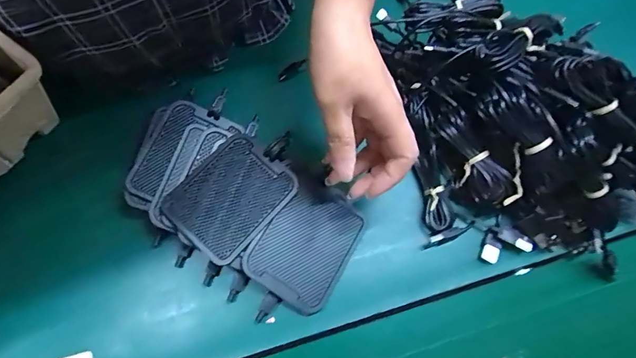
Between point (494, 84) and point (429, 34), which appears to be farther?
point (429, 34)

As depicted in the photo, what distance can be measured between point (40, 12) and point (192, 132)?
142 mm

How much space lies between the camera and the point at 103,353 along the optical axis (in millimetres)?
332

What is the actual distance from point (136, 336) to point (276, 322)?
11.9cm

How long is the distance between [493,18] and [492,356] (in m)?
0.29

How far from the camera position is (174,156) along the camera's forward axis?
363 mm

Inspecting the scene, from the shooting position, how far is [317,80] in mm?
262

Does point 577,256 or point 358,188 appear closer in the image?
point 358,188

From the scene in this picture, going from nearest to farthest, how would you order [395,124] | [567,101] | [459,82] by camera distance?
[395,124] < [567,101] < [459,82]

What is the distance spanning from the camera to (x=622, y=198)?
1.231 ft

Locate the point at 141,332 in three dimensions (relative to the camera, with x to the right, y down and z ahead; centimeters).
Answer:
(-14.9, 12.9, 33.9)

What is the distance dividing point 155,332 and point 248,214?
0.411 ft

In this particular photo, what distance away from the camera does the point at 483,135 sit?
348 mm

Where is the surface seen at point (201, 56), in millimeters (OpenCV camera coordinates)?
(-118, -124, 404)

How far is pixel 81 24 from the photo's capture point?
0.990 feet

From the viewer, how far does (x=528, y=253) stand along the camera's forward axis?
14.09 inches

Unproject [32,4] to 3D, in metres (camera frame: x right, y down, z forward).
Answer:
(-0.204, -0.124, 0.281)

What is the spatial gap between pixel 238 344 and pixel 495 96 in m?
0.29

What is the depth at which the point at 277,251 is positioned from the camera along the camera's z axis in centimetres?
34.5

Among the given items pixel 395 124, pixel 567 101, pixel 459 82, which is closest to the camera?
pixel 395 124

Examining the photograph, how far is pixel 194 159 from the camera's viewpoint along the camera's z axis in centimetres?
36.2

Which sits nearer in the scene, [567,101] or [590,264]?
[567,101]

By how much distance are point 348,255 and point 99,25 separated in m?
0.27
